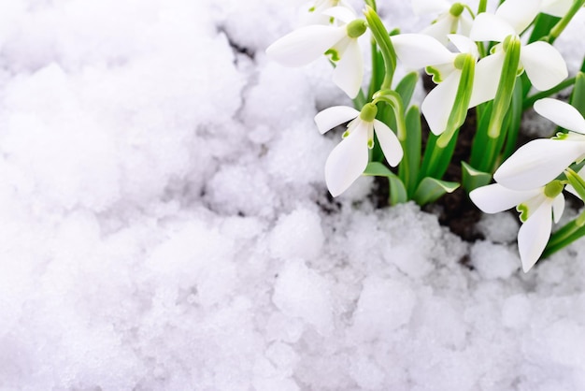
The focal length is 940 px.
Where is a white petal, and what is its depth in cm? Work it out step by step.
Location: (305, 44)
Opposite edges: (269, 56), (345, 30)
Span in pixels = √((345 - 269)² + (56 - 30)²) = 80 px
Physical span ≈ 2.2 cm
Distance = focal length × physical span / span in pixels = 940 × 2.2 / 80 = 25.9 cm
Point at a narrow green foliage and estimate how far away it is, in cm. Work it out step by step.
Location: (460, 101)
Opposite edges: (443, 148), (472, 57)
Span in pixels = √((472 - 443)² + (148 - 57)²) = 96 px
Physical span ≈ 2.5 cm
Distance = focal length × physical span / span in pixels = 940 × 2.5 / 96 = 24.5 cm
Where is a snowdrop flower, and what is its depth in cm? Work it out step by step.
Location: (438, 69)
Opposite edges: (428, 36), (445, 129)
Span in pixels = √((445 - 428)² + (129 - 36)²) = 95 px
Physical span ≈ 2.6 cm
Distance = focal length × physical span / span in pixels = 940 × 2.6 / 95 = 25.7 cm
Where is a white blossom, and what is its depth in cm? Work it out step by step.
Location: (328, 45)
Opposite edges: (274, 42), (361, 53)
Span in pixels = √((361 - 274)² + (53 - 42)²) = 88 px
Physical span ≈ 2.4 cm
Distance = focal length × physical span / span in pixels = 940 × 2.4 / 88 = 25.6 cm
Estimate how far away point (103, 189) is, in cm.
34.5
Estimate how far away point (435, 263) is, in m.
0.340
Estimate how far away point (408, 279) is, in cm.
33.2
